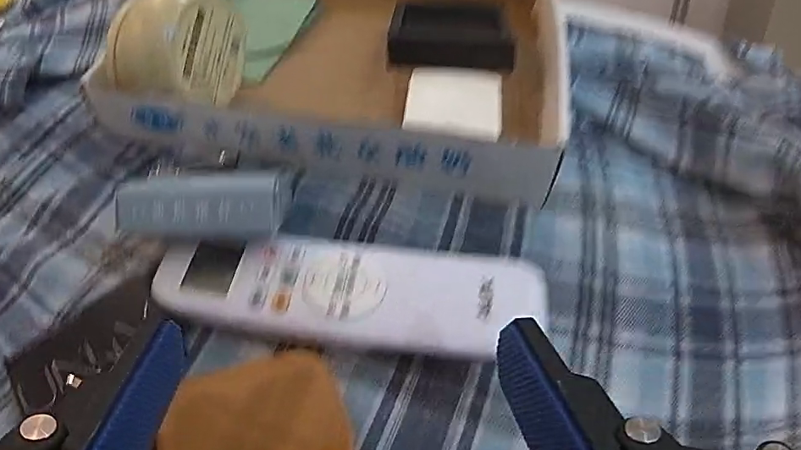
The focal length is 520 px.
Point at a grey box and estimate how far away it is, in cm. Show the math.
Pixel: (201, 204)
Endpoints: (203, 172), (203, 241)
Size in pixels = 241 - 172 = 69 px
Actual size ≈ 2.6 cm
Distance from the camera = focal length * actual size / size in pixels = 520 * 2.6 / 69 = 19.6 cm
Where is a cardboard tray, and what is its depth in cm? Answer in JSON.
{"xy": [337, 149], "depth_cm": 22.7}
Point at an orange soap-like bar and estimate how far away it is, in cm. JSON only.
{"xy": [251, 428], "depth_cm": 15.3}
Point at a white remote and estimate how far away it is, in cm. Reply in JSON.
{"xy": [355, 293], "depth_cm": 17.8}
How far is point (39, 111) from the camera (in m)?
0.32
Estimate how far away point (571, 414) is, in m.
0.07
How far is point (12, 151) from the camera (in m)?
0.28
